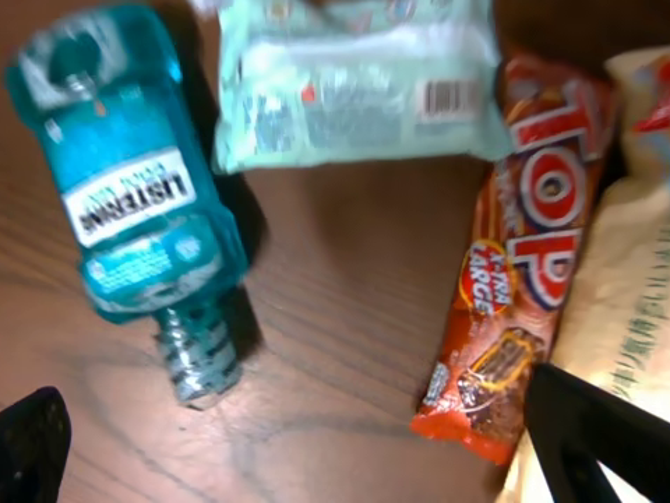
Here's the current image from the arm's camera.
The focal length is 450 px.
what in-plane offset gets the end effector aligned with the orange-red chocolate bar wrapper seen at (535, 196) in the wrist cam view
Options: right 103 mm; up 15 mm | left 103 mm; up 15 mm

right 103 mm; up 15 mm

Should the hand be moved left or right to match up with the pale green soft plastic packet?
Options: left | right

right

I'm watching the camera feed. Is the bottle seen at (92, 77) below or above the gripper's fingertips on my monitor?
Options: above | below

above

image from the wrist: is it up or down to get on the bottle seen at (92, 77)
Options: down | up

up

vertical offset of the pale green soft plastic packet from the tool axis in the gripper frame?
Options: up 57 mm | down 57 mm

up 57 mm

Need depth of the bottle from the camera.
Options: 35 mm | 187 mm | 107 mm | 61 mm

187 mm

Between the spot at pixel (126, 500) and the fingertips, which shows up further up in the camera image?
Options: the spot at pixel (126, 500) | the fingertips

the fingertips

